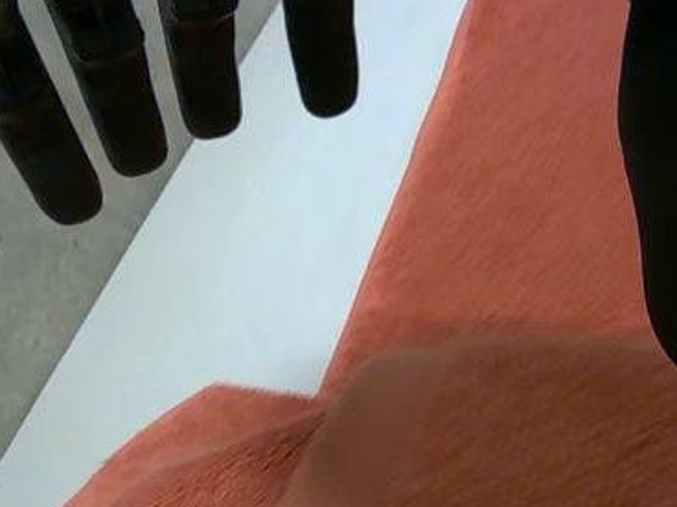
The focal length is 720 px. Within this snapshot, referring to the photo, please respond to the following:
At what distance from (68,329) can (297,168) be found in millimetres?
259

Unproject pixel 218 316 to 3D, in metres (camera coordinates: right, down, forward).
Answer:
(-0.069, 0.037, 0.410)

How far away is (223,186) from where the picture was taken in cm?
52.8

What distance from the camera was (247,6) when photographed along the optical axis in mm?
696

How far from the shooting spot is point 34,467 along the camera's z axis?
0.484 meters

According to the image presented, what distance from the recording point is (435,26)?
42.8cm

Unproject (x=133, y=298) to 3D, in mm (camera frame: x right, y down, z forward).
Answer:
(-152, 34, 533)

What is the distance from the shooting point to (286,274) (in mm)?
381

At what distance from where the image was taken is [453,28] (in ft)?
1.343

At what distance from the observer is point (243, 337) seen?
14.79 inches

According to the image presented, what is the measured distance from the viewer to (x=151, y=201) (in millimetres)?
630

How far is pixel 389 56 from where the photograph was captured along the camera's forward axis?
44.9cm

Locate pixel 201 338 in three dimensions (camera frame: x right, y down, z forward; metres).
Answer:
(-0.078, 0.049, 0.408)
